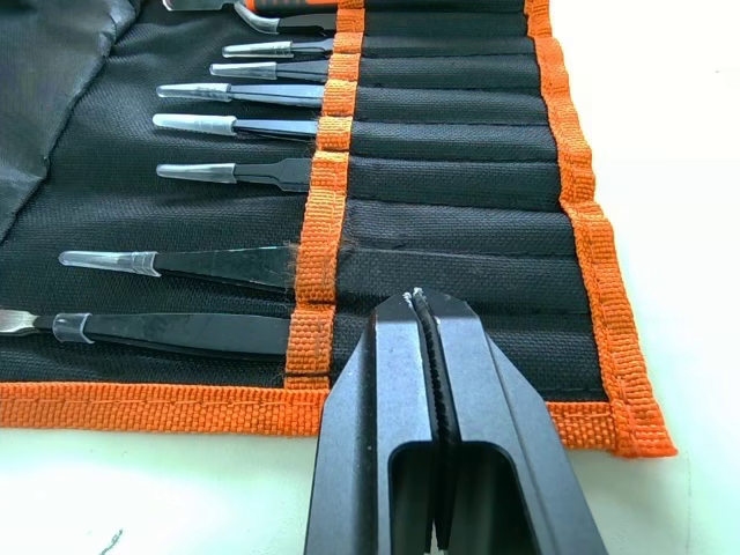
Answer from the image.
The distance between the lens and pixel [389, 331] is 0.08 meters.
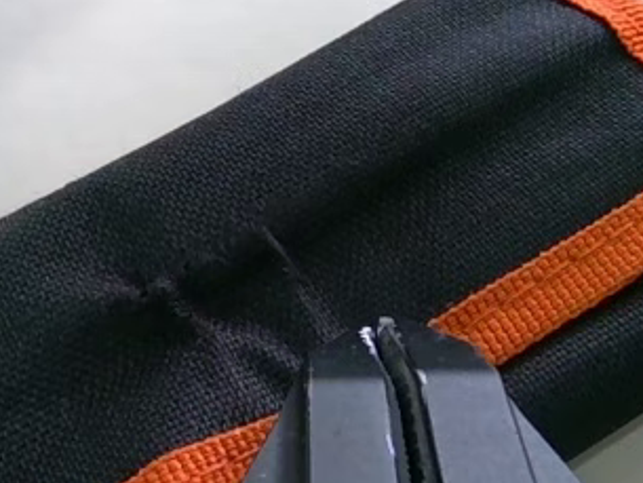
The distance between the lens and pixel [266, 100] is 0.12 meters.
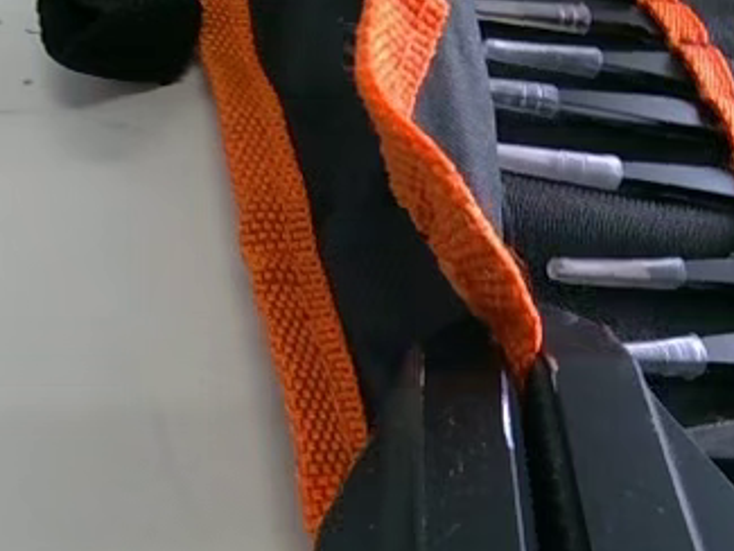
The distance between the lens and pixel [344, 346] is 0.12 meters.
